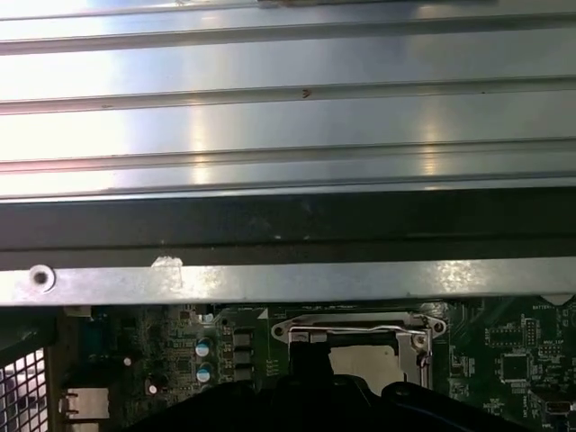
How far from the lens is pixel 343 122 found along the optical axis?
23.7 centimetres

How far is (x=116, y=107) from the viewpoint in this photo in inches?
9.41

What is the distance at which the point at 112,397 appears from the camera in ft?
0.635

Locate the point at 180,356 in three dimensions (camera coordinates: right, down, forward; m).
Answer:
(-0.064, 0.083, 0.214)

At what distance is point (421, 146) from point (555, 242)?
190mm

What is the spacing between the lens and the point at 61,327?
189mm

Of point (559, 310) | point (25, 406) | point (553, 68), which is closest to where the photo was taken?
point (25, 406)

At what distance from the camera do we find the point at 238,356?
20.9 cm

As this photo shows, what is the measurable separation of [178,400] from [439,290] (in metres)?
0.204

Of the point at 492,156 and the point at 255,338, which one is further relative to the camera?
the point at 492,156

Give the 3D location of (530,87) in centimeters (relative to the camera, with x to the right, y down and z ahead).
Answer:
(16.2, -8.8, 23.4)

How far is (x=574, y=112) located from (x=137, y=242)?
28.6 centimetres

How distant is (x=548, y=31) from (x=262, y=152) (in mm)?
204

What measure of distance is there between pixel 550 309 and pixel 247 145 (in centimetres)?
21.1

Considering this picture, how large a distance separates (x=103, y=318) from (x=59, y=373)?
0.036 metres

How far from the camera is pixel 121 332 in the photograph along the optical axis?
0.215 metres

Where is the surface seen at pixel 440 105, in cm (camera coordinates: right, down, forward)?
(10.3, -7.6, 23.6)

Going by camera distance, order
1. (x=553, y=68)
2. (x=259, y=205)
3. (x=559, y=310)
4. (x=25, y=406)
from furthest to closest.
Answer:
1. (x=553, y=68)
2. (x=559, y=310)
3. (x=25, y=406)
4. (x=259, y=205)

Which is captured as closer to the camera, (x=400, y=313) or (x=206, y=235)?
(x=206, y=235)

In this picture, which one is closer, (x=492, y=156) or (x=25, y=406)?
(x=25, y=406)

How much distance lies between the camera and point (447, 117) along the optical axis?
23.6 centimetres

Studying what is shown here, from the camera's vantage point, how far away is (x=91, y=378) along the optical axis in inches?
7.66

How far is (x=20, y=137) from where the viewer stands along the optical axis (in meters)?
0.240
